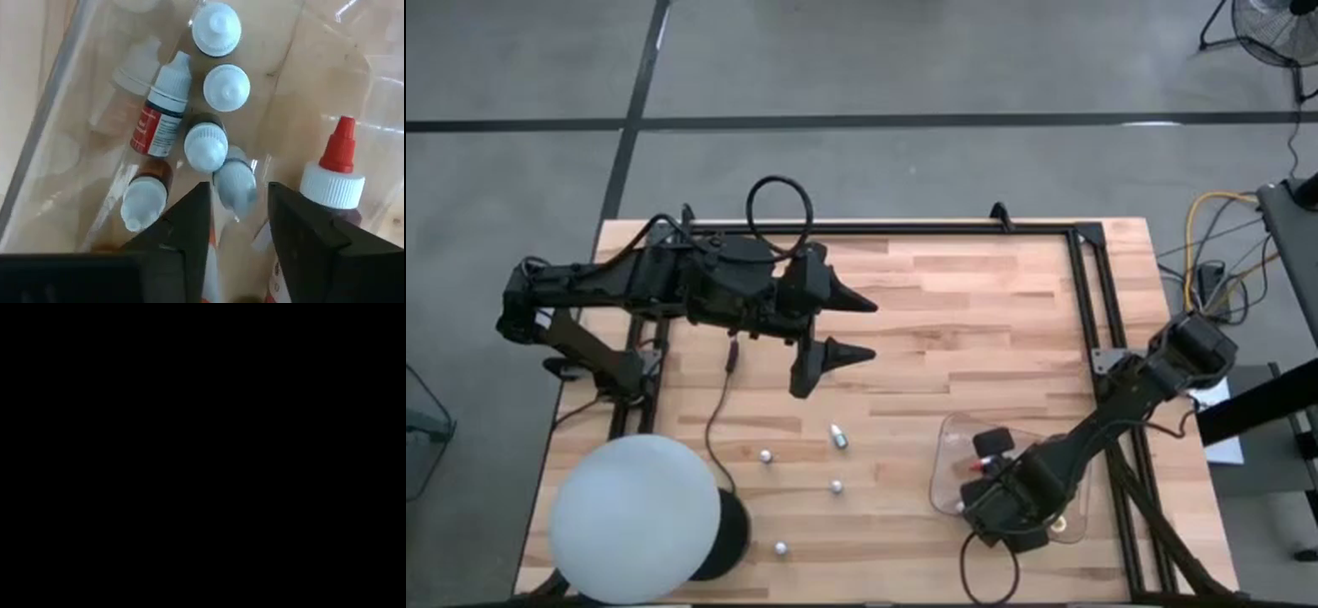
The white-capped bottle near column 236, row 180 appears at a camera distance of 109 mm.
The z-distance from the camera to the spot at pixel column 41, row 73 is 136 mm.
Measured point to point, the spot at pixel column 82, row 224 and the white-capped bottle near column 236, row 180 are 100 mm apart.
